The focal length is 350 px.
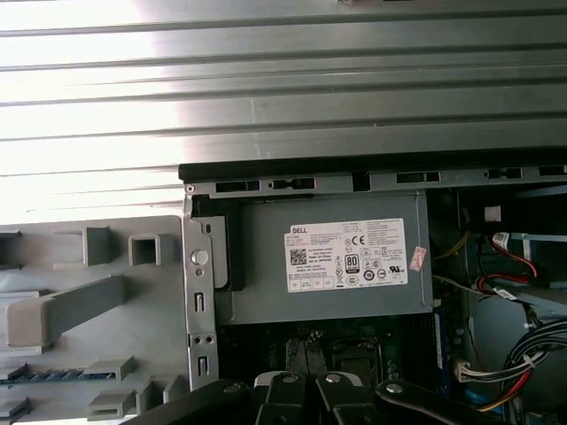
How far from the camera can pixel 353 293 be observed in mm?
224

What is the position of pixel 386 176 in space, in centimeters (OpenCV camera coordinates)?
(6.4, -2.5, 21.6)

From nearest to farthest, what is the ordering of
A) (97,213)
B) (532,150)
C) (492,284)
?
(532,150) < (492,284) < (97,213)

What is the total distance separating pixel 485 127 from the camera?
15.26 inches

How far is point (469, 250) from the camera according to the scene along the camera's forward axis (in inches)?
14.56

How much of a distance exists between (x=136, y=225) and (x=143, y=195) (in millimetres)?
34

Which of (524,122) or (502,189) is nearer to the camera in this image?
(502,189)

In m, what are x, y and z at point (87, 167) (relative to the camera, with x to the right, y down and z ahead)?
(-0.212, -0.054, 0.380)

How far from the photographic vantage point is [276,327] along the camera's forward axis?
35.7 centimetres

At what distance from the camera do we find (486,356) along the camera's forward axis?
1.218 feet

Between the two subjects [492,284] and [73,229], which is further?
[73,229]

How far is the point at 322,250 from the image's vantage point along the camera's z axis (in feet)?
0.735

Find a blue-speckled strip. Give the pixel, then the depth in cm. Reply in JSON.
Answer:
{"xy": [53, 373], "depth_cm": 35.8}

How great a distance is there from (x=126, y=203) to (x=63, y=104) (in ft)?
0.426

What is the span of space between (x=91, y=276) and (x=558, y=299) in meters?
0.422

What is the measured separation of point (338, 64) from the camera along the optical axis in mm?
388

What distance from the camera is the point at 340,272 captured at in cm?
22.4

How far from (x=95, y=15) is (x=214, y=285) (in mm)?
359
